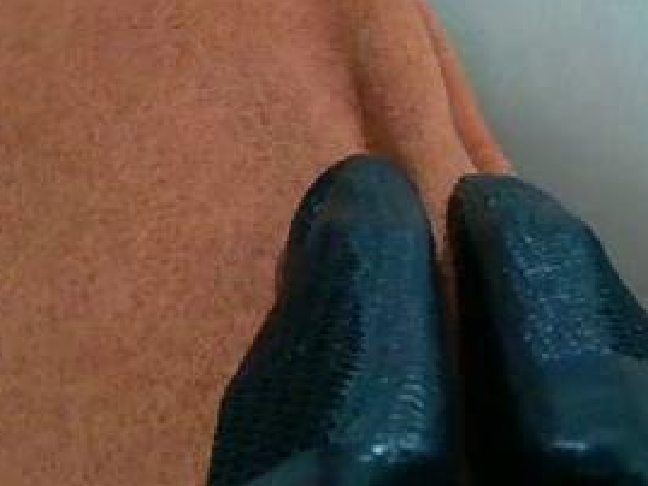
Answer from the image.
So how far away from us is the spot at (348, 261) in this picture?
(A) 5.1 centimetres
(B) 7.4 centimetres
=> (B) 7.4 centimetres
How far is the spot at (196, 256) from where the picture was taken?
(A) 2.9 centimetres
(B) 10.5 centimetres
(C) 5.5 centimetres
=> (B) 10.5 centimetres
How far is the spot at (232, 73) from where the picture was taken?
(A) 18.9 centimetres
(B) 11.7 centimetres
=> (B) 11.7 centimetres
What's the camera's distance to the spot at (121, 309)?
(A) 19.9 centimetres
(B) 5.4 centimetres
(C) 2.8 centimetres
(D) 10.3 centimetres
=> (D) 10.3 centimetres
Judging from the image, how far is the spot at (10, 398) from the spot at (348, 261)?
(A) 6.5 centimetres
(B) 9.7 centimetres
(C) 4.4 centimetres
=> (C) 4.4 centimetres
